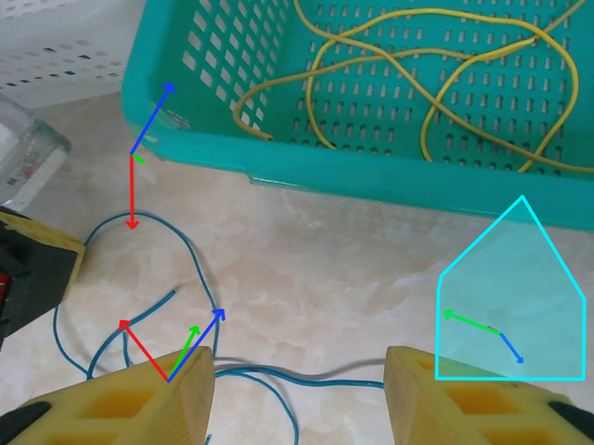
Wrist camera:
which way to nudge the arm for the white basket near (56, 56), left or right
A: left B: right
A
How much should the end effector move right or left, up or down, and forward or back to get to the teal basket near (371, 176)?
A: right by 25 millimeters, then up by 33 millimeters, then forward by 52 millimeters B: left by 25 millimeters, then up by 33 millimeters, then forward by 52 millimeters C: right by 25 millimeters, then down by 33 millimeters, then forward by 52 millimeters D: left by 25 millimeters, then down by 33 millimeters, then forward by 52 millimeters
A
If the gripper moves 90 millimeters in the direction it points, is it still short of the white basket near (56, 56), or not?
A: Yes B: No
A
